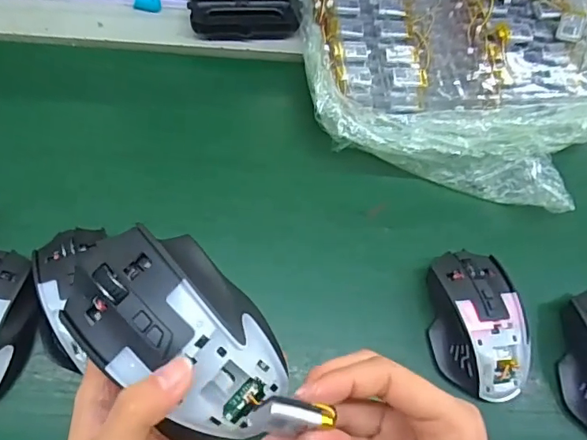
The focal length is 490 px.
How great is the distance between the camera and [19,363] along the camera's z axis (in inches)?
13.42

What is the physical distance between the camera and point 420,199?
46.3 cm

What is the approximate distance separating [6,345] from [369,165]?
0.34 metres

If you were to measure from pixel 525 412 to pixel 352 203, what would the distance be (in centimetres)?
22.1

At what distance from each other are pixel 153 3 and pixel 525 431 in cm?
52.0

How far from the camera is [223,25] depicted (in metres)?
0.48

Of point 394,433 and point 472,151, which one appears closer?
point 394,433

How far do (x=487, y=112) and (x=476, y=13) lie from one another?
0.379 feet

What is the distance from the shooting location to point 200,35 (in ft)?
1.58

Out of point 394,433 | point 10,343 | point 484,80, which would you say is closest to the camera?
point 394,433

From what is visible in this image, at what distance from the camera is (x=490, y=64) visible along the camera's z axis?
0.48m

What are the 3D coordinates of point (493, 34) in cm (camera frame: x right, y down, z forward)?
(18.5, -17.4, 48.5)

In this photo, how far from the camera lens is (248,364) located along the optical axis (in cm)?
21.5

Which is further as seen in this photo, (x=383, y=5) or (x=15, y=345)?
(x=383, y=5)

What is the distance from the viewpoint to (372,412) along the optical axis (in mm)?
240

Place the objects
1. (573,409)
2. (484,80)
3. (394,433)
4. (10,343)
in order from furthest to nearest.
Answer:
(484,80) > (573,409) > (10,343) > (394,433)

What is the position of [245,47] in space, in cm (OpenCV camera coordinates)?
(-5.0, -17.7, 49.9)

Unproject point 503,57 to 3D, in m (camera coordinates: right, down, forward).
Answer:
(0.191, -0.150, 0.479)

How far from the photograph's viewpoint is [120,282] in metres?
0.21

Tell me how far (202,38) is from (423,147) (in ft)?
0.79

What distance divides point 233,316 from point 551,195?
0.36 meters

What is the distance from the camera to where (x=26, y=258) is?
0.37 meters

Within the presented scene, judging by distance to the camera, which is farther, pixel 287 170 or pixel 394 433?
pixel 287 170
